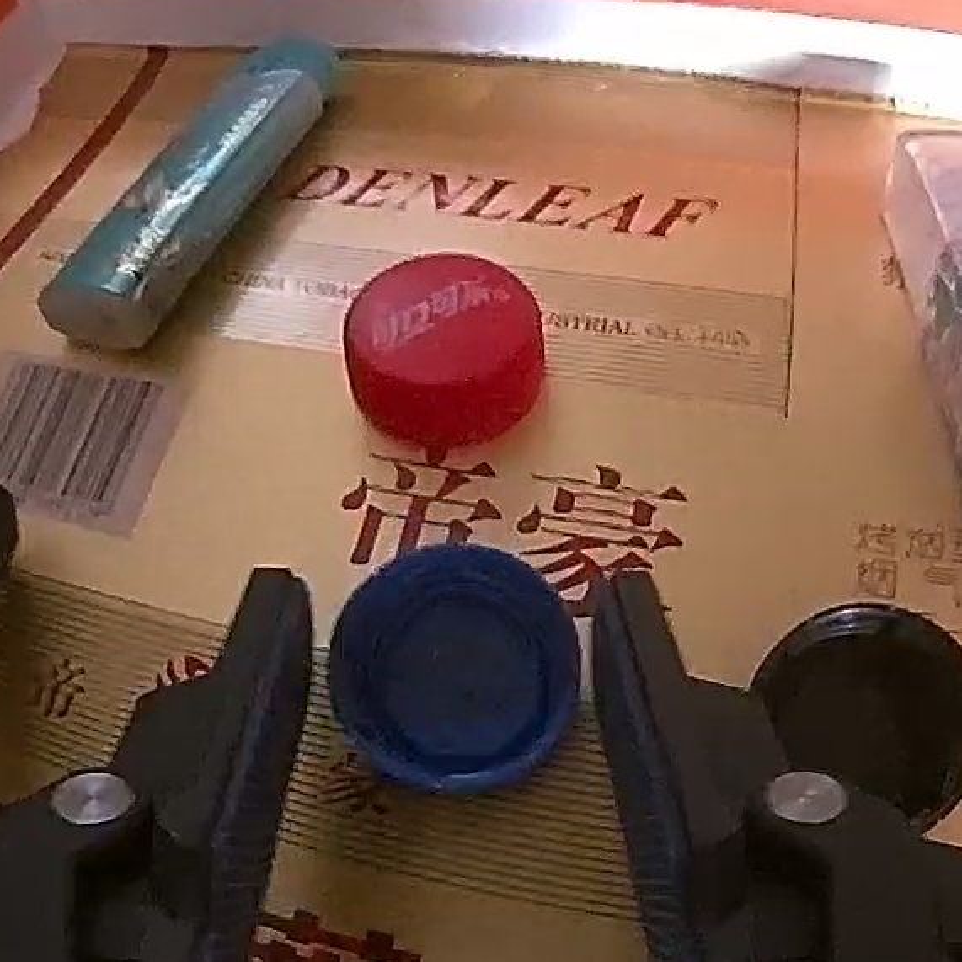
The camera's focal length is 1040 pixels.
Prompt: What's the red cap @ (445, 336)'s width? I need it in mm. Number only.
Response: 29

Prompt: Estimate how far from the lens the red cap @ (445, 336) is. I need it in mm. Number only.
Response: 149

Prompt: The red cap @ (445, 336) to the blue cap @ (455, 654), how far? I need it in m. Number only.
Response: 0.048

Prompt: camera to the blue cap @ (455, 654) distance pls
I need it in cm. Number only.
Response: 11.8

